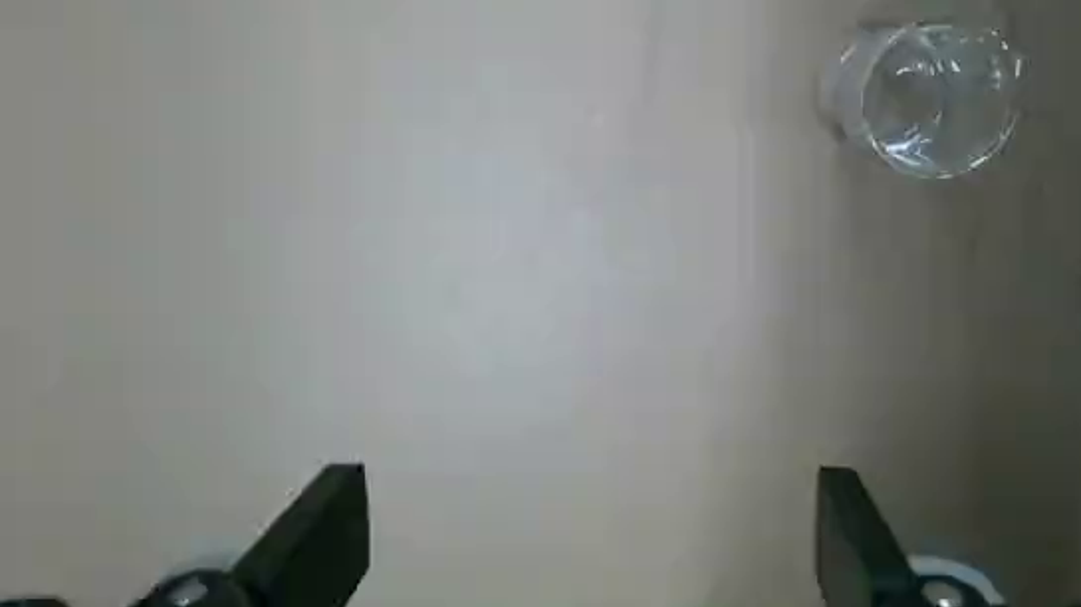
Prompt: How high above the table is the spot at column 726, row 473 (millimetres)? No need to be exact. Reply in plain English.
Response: The spot at column 726, row 473 is 0 mm above the table.

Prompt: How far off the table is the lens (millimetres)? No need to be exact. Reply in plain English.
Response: The lens's height over the table is 577 mm.

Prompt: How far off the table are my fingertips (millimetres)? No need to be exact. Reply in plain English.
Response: The fingertips are 436 mm off the table.

